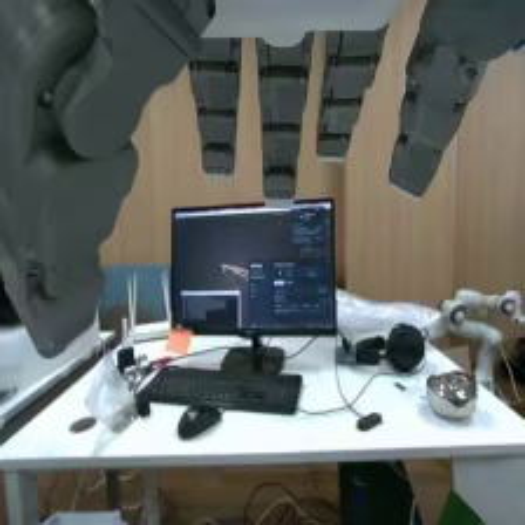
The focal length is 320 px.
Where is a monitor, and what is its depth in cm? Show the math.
Position in the image: (249, 270)
Edge pixels: (171, 288), (333, 285)
Size in pixels = √((333 − 171)² + (288 − 285)²) = 162 px
Actual size ≈ 53.8 cm
Depth = focal length × actual size ÷ size in pixels = 320 × 53.8 ÷ 162 = 106.3 cm
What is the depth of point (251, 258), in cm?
105.5
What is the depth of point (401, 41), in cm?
238.5
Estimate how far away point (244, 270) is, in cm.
105.7
